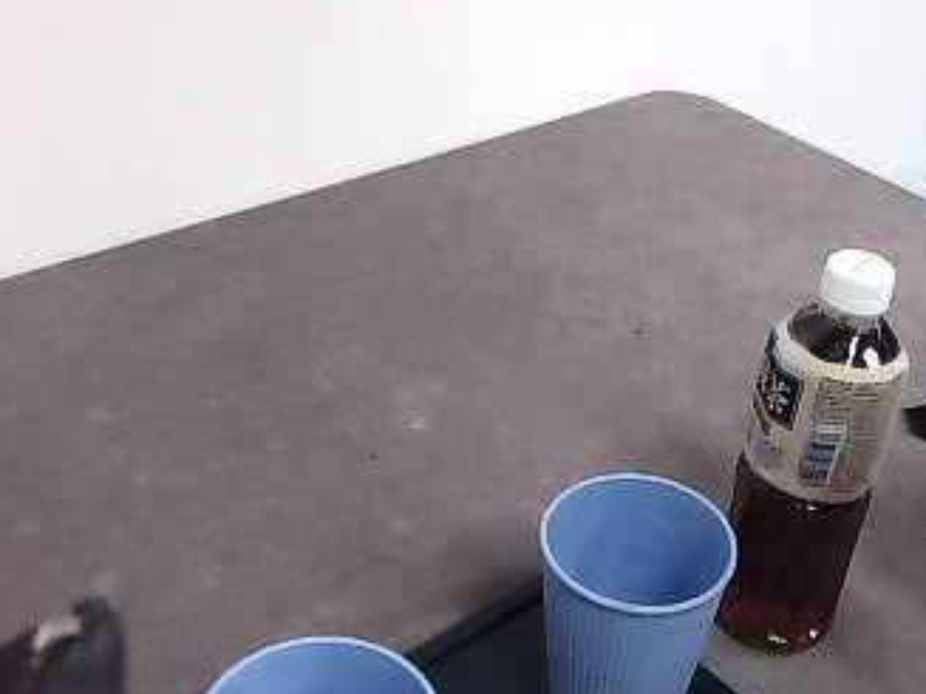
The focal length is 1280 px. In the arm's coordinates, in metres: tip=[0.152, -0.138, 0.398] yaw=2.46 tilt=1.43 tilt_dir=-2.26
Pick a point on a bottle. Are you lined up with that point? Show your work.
Bottle: pixel (831, 372)
Where the gripper would land if lowered straight down: below the picture
Offset right in the picture ≈ 0.111 m
Offset up in the picture ≈ 0.379 m
Picture right, in the arm's axes = (cos(yaw), sin(yaw)) = (cos(2.46), sin(2.46)) = (-0.777, 0.630)
Picture up, in the arm's axes = (-sin(yaw), cos(yaw)) = (-0.630, -0.777)
Move = offset right · picture right + offset up · picture up = 0.111 · (-0.777, 0.630) + 0.379 · (-0.630, -0.777) = (-0.325, -0.225) m
Goal = tip + move = (0.152, -0.138) + (-0.325, -0.225) = (-0.173, -0.363) m
Distance to move = √((-0.325)² + (-0.225)²) = 0.395 m
Lined up (within 0.02 m)? 0.395 ≥ 0.02, so no
